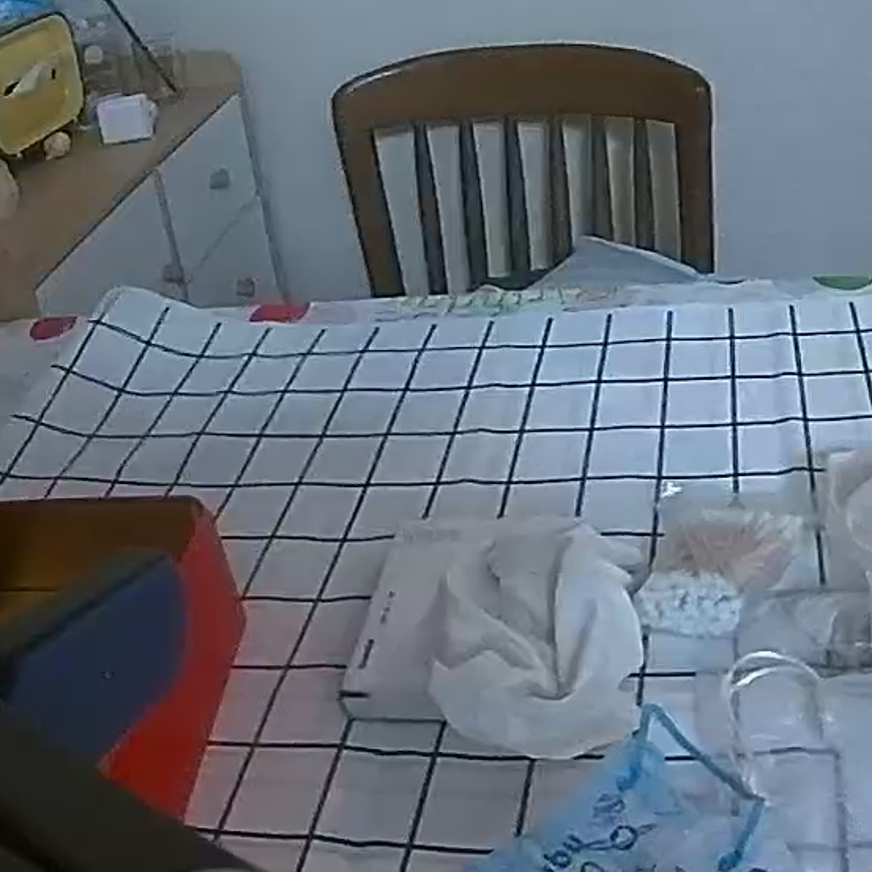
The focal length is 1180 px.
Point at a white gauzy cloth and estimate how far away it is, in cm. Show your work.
Location: (541, 634)
Endpoints: (434, 641), (642, 641)
Size in pixels = 642 − 434 = 208 px
True size ≈ 7.9 cm
Depth = focal length × true size ÷ size in pixels = 1180 × 7.9 ÷ 208 = 44.8 cm
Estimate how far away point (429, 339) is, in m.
0.74
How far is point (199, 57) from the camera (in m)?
1.38
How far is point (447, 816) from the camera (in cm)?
39.8
